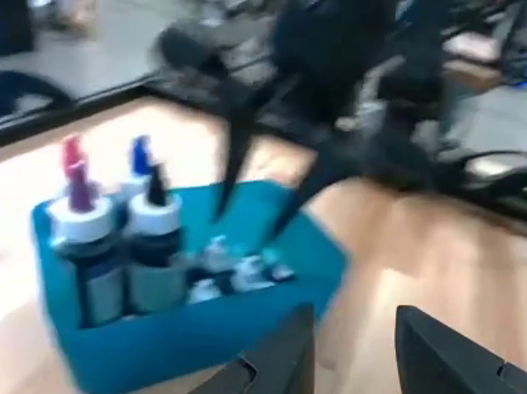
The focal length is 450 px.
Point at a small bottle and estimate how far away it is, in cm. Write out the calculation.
Pixel: (159, 266)
Endpoints: (127, 240), (182, 240)
Size in pixels = 182 - 127 = 55 px
Real size ~ 3.0 cm
Distance from the camera = focal length * real size / size in pixels = 450 * 3.0 / 55 = 24.5 cm
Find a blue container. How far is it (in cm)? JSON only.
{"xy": [125, 355], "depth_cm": 23.5}
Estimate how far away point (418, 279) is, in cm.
42.7
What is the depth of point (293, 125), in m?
0.287
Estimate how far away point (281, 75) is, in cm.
27.4
